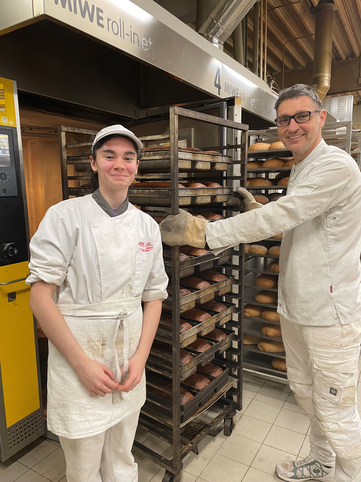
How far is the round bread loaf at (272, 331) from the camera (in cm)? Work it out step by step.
Endpoints: (261, 330), (281, 332)
Actual span: about 16.4 cm
Apparent span = sqrt((281 - 261)^2 + (332 - 330)^2) = 20 px
Focal length: about 330 px
Depth = focal length * actual span / apparent span = 330 * 16.4 / 20 = 270.6 cm
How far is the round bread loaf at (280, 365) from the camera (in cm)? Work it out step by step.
Endpoints: (271, 364), (285, 364)
Actual span: about 12.0 cm
Apparent span = 285 - 271 = 14 px
Depth = focal length * actual span / apparent span = 330 * 12.0 / 14 = 282.9 cm
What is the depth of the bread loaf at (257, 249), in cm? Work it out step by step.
Endpoints: (248, 248), (267, 250)
Actual span: about 15.8 cm
Apparent span = sqrt((267 - 248)^2 + (250 - 248)^2) = 19 px
Depth = focal length * actual span / apparent span = 330 * 15.8 / 19 = 274.4 cm
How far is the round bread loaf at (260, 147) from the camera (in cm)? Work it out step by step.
Endpoints: (248, 147), (269, 145)
Actual span: about 18.0 cm
Apparent span = sqrt((269 - 248)^2 + (147 - 145)^2) = 21 px
Depth = focal length * actual span / apparent span = 330 * 18.0 / 21 = 282.9 cm
